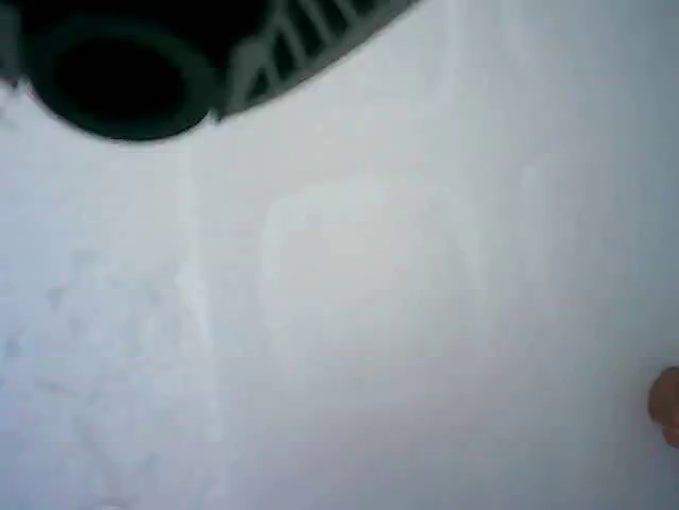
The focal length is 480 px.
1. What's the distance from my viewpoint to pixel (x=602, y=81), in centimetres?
Around 25.8 cm.
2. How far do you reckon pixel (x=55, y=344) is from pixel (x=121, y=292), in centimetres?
Somewhere around 4.6 cm.
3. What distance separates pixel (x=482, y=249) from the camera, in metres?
I'd say 0.265 m.
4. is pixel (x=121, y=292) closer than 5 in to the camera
no
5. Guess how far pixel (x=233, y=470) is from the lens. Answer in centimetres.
That's 27.3 cm.
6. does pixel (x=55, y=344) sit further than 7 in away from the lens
yes
